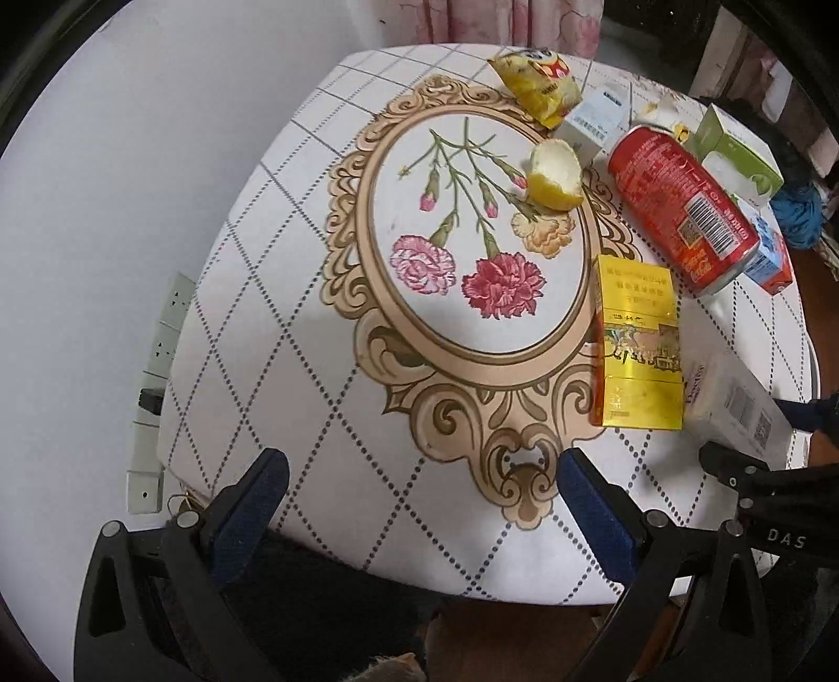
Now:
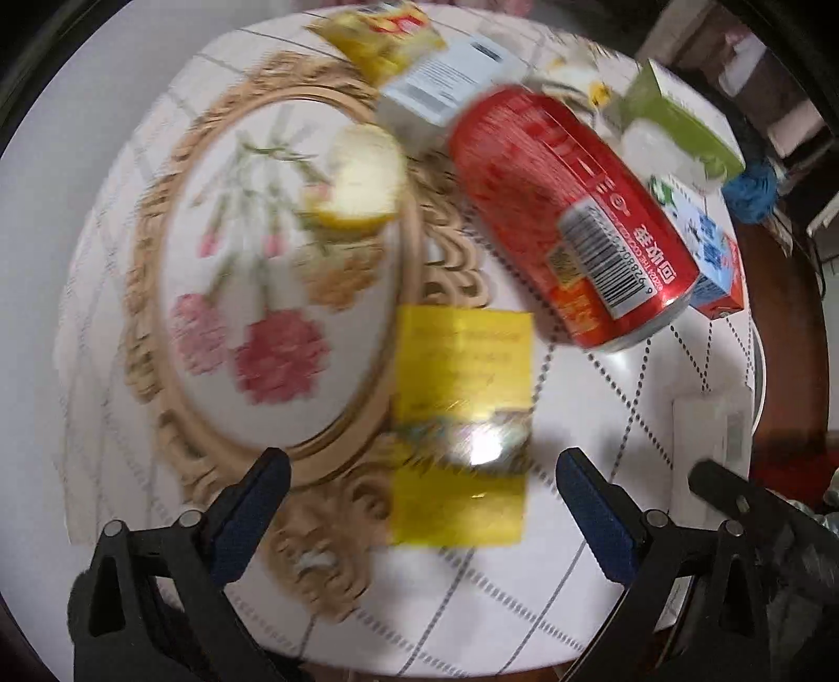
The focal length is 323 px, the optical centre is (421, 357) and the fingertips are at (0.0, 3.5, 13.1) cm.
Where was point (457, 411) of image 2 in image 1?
[638, 322]
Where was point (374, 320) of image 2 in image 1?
[573, 266]
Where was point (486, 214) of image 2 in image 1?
[637, 207]
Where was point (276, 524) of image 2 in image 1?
[495, 422]
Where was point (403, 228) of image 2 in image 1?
[583, 212]
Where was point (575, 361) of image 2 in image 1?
[696, 304]
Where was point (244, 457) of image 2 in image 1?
[469, 362]
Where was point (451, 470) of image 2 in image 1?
[640, 362]
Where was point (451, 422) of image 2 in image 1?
[636, 329]
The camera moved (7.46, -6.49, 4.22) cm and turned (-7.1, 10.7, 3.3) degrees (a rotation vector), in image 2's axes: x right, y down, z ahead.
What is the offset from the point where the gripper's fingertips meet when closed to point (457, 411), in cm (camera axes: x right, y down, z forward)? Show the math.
Match in image 1: (638, 322)
Lens distortion: significant, but it mostly cancels in the depth
Without the rotation = (638, 322) rotated by (7.1, -10.7, -3.3) degrees = (560, 276)
Parallax in y = 276 - 411 = -135 px
Pixels from centre = 276 - 357 = -81 px
Depth = (focal length * move down - pixels from centre * move ahead) / parallax = (323 * (-6.49) - (-81) * 4.22) / (-135) = (-2096.27 - (-341.82)) / (-135) = -1754.45 / (-135) = 13.0 cm
Right of the camera = (x - centre x) * depth / focal length = (457 - 421) * 13.0 / 323 = 1.4 cm
Down from the camera = (y - centre y) * depth / focal length = (411 - 357) * 13.0 / 323 = 2.2 cm
Offset = (right, down, depth) - fingertips = (1.4, 2.2, 13.0) - (0.0, 3.5, 13.1) = (1.4, -1.3, -0.1) cm
Between the fingers? maybe
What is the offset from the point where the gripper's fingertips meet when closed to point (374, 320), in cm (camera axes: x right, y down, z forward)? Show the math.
Match in image 1: (573, 266)
Lens distortion: too large to triangulate
Depth by eye ≈ 13.4 cm
Right of the camera = (x - centre x) * depth / focal length = (374 - 421) * 13.4 / 323 = -1.9 cm
Down from the camera = (y - centre y) * depth / focal length = (320 - 357) * 13.4 / 323 = -1.5 cm
Offset = (right, down, depth) - fingertips = (-1.9, -1.5, 13.4) - (0.0, 3.5, 13.1) = (-1.9, -5.0, 0.3) cm
Between the fingers? no
